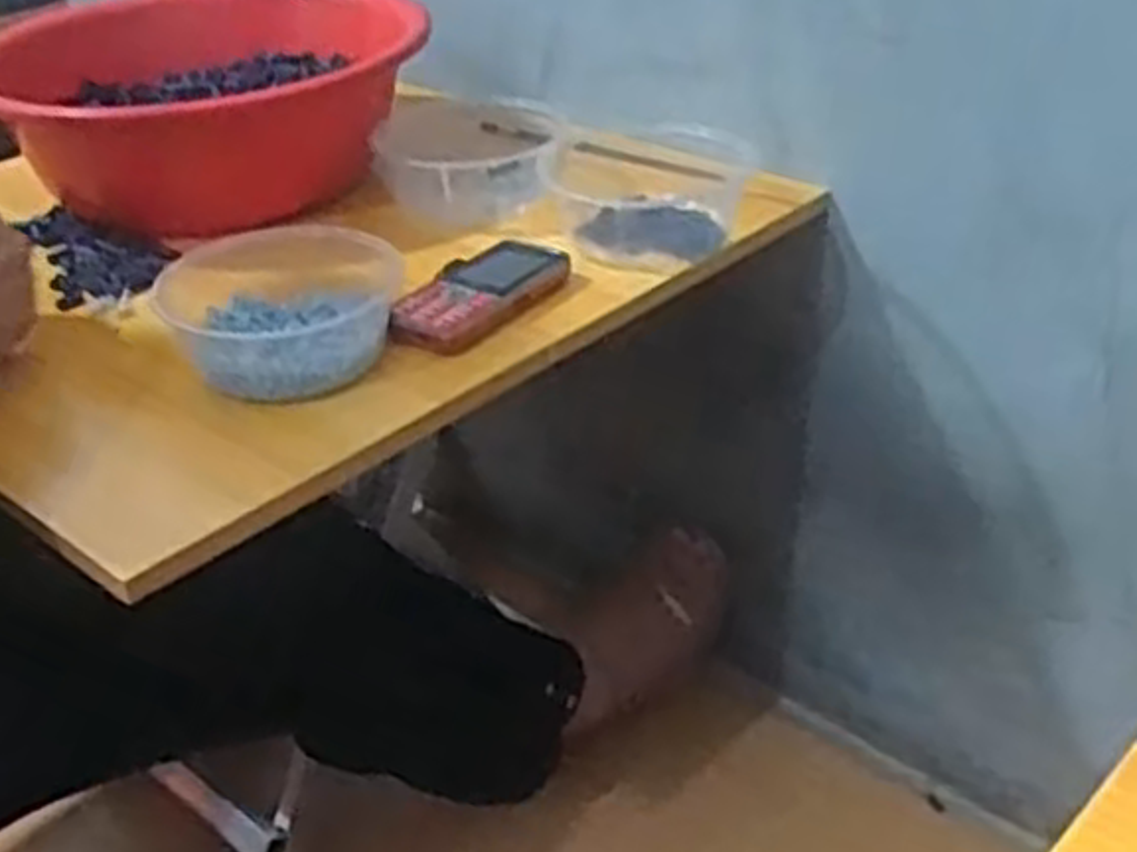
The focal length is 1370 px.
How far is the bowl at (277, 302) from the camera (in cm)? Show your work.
Edges: (151, 289), (403, 289)
Actual span ≈ 15.5 cm
Span in the image = 403 - 151 = 252 px
Depth = focal length · actual span / span in the image = 1370 · 15.5 / 252 = 84.3 cm
